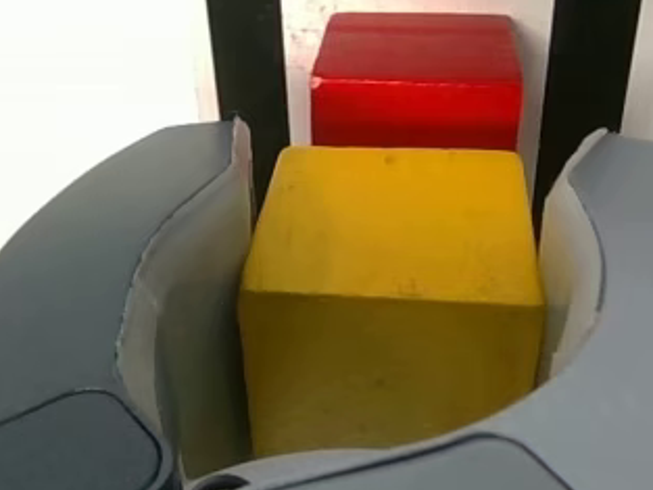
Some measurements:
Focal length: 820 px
[request] The red cube @ [416, 82] closer than the yellow cube @ [393, 286]? (yes/no)
[reply] No.
[request] The surface at [420, 253] closer than the surface at [576, 99]? (yes/no)
[reply] Yes.
[request] The surface at [28, 209] closer than the surface at [622, 449]? (yes/no)
[reply] No.
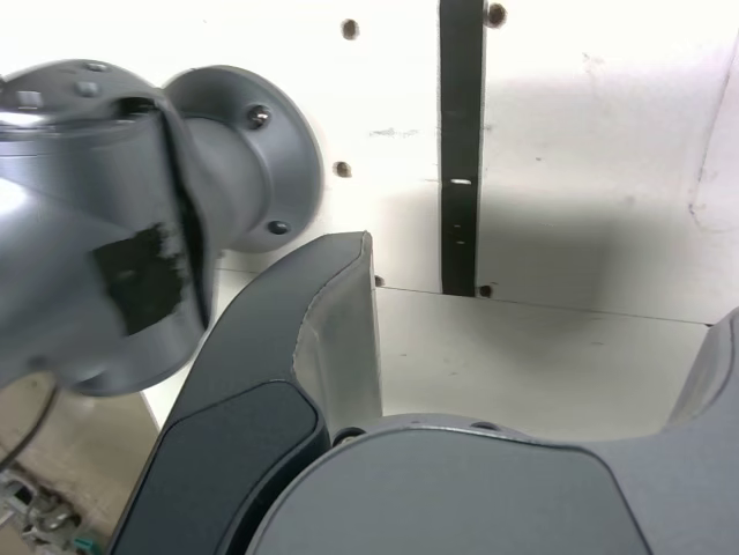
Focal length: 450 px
[request] The surface at [395, 127] closer than the surface at [101, 485]? (yes/no)
[reply] Yes.
[request] The strip @ [461, 150] closer than the surface at [664, 102]? (yes/no)
[reply] No.
[request] The surface at [416, 275] closer than the surface at [587, 21]? (yes/no)
[reply] No.
